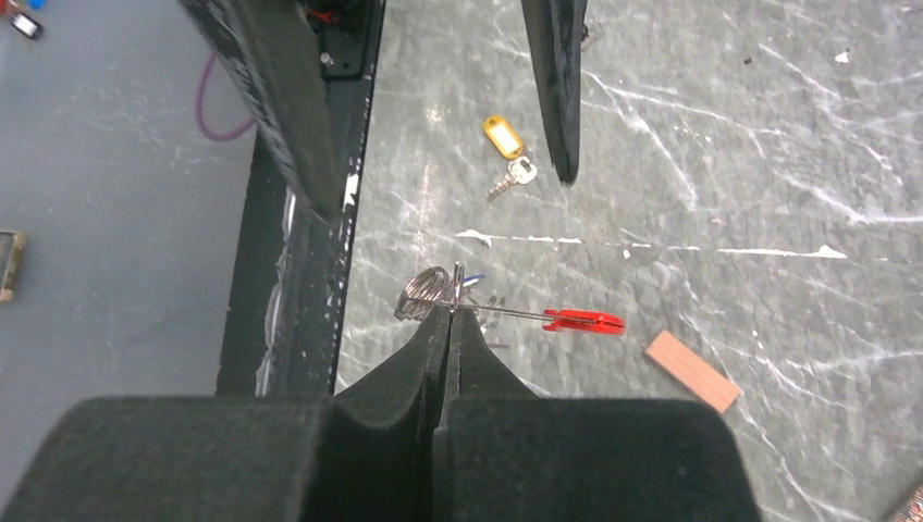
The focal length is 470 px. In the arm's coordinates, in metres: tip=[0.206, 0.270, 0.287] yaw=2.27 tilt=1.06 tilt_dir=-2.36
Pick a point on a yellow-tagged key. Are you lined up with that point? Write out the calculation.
Yellow-tagged key: pixel (497, 129)
Where the gripper would land if lowered straight down: (513, 337)
Error right in the image ≈ -0.011 m
Error up in the image ≈ 0.195 m
Image right, in the arm's axes = (cos(yaw), sin(yaw)) = (cos(2.27), sin(2.27)) = (-0.644, 0.765)
Image up, in the arm's axes = (-sin(yaw), cos(yaw)) = (-0.765, -0.644)
Move = error right * image right + error up * image up = -0.011 * (-0.644, 0.765) + 0.195 * (-0.765, -0.644) = (-0.142, -0.134) m
New position = tip + move = (0.206, 0.270) + (-0.142, -0.134) = (0.064, 0.136) m
Distance to move = sqrt((-0.142)^2 + (-0.134)^2) = 0.195 m
Lined up (within 0.02 m)? 0.195 >= 0.02, so no
